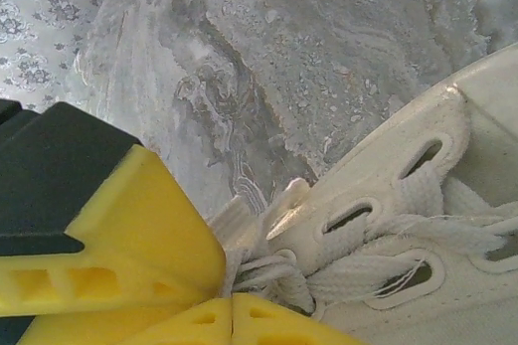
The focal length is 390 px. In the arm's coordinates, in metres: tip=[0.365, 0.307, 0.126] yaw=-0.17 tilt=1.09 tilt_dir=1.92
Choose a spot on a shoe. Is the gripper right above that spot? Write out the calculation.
Shoe: at (424, 327)
Spot straight below the gripper: (311, 320)
Offset right in the image ≈ 0.029 m
Offset up in the image ≈ -0.003 m
Image right, in the arm's axes = (cos(yaw), sin(yaw)) = (cos(-0.17), sin(-0.17)) = (0.986, -0.169)
Image up, in the arm's axes = (-sin(yaw), cos(yaw)) = (0.169, 0.986)
Move = offset right × image right + offset up × image up = 0.029 × (0.986, -0.169) + (-0.003) × (0.169, 0.986) = (0.028, -0.008) m
Target = tip + move = (0.365, 0.307) + (0.028, -0.008) = (0.393, 0.299) m
Distance to move = √(0.028² + (-0.008)²) = 0.029 m
Lined up (within 0.02 m)? 0.029 ≥ 0.02, so no
